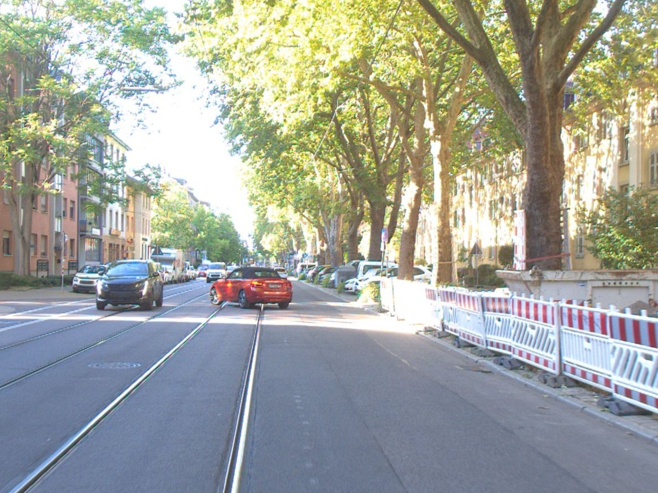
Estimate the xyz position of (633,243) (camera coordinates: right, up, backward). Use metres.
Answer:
(12.21, 0.11, -36.43)

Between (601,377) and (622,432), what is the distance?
208cm

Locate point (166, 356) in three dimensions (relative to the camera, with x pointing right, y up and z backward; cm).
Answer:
(-273, -176, -1492)

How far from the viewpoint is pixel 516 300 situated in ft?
47.5

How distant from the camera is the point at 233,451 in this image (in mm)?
7462

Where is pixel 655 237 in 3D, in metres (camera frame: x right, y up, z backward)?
(13.12, 0.34, -36.59)

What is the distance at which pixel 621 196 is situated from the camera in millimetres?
39651

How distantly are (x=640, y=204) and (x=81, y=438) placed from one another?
105 ft

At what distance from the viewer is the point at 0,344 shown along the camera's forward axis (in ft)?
54.0

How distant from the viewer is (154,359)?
1431 cm

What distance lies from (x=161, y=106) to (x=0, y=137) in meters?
9.92

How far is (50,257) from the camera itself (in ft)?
204

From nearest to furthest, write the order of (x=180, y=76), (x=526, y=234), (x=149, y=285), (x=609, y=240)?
(x=526, y=234)
(x=149, y=285)
(x=609, y=240)
(x=180, y=76)

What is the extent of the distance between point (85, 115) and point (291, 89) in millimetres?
22452

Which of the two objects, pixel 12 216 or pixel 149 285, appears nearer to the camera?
pixel 149 285

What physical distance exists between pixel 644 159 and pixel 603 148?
5337mm

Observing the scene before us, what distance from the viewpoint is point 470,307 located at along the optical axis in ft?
57.5

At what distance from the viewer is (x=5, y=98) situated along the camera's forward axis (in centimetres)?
4636

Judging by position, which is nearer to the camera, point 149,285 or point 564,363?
point 564,363

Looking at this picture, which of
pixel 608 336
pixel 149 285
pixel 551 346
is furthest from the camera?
pixel 149 285

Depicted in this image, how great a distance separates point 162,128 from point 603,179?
82.1 ft

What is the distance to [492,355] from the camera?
642 inches

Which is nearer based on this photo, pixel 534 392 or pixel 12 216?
pixel 534 392
